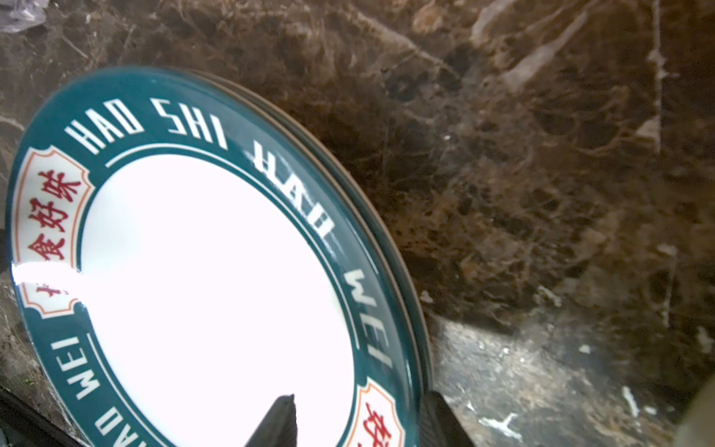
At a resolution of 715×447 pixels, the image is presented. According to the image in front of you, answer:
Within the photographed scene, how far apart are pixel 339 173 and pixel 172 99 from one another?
0.058 metres

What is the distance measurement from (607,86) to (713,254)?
0.051 meters

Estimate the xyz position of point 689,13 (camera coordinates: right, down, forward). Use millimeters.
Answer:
(79, -47, 77)

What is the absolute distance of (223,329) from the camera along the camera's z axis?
14.6 centimetres

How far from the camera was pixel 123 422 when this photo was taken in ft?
0.559

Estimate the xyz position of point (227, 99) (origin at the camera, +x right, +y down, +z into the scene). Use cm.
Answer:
(-3.7, -3.3, 9.4)

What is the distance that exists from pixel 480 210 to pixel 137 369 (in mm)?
185

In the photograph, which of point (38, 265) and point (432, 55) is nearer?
point (432, 55)

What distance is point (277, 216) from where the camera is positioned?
0.112m

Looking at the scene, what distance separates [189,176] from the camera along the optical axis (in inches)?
4.84

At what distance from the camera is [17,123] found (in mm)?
180

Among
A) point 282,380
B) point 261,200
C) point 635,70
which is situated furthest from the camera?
point 282,380

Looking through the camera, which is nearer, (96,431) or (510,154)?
(510,154)

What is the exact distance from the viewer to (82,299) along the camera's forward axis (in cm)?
16.6

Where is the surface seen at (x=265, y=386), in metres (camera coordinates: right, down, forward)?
(-0.041, 0.068, 0.145)

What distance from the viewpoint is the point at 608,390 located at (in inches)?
4.12

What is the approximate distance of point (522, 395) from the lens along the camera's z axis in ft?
0.379

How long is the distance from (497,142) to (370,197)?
4.4 cm

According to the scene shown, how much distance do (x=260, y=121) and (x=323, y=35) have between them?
40mm

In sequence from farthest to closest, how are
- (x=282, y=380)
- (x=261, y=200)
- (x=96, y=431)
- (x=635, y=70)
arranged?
(x=96, y=431) > (x=282, y=380) > (x=261, y=200) > (x=635, y=70)

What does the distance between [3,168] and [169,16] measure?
160 mm

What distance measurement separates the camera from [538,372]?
4.38 inches

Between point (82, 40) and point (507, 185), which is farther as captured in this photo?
point (82, 40)
